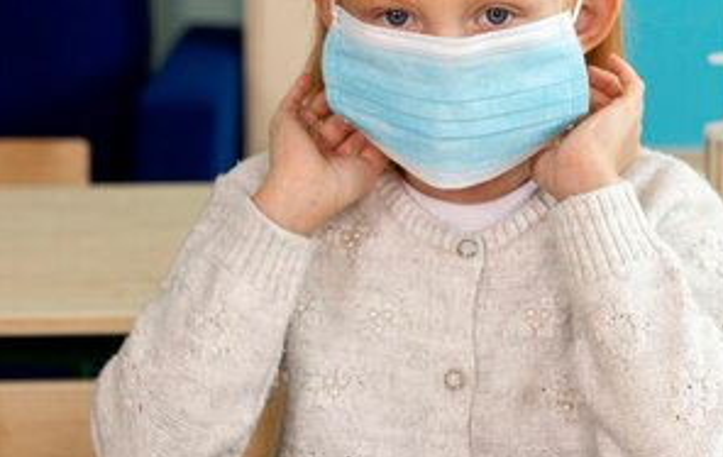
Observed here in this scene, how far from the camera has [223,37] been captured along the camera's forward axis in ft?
12.8

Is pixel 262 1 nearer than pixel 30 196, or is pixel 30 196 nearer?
pixel 30 196

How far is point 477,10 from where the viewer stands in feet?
5.03

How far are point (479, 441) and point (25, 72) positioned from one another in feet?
8.03

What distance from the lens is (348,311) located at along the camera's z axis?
1.63 metres

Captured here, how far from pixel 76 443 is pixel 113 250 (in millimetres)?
283

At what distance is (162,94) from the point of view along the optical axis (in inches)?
131

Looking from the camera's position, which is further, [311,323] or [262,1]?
[262,1]

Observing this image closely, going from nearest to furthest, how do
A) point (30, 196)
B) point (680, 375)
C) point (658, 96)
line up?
1. point (680, 375)
2. point (30, 196)
3. point (658, 96)

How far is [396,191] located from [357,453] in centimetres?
22

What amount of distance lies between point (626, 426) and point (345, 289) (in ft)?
0.90

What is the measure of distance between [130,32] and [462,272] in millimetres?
2422

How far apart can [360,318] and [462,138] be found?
175mm

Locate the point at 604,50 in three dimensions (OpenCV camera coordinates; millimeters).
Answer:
(199, -146, 1679)

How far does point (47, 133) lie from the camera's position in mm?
3922

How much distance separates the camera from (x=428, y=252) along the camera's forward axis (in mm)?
1633

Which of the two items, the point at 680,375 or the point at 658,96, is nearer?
the point at 680,375

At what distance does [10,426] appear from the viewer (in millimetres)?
2136

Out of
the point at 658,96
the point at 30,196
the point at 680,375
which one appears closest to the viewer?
the point at 680,375

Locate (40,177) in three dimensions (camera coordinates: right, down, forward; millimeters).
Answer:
(-436, -70, 2818)

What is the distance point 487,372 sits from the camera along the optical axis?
5.26 feet

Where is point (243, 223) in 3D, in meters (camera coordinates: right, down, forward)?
(-0.09, 0.00, 1.58)

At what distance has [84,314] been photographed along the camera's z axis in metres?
2.10
